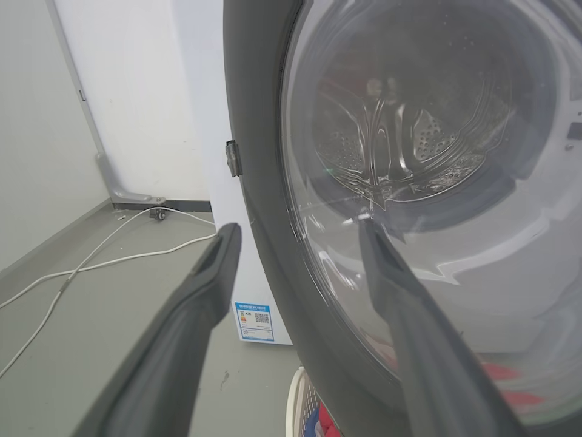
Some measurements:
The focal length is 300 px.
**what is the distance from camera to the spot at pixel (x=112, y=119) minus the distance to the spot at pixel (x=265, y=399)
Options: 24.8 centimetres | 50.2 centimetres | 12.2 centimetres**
50.2 centimetres

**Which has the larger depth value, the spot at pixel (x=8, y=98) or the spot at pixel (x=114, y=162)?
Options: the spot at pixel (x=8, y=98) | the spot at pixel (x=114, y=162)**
the spot at pixel (x=114, y=162)

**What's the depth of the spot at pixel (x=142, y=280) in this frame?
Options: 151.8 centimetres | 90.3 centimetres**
90.3 centimetres

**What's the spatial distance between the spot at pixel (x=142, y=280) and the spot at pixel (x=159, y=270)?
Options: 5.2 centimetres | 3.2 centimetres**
5.2 centimetres

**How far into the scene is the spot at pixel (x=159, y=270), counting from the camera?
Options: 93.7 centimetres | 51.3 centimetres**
93.7 centimetres

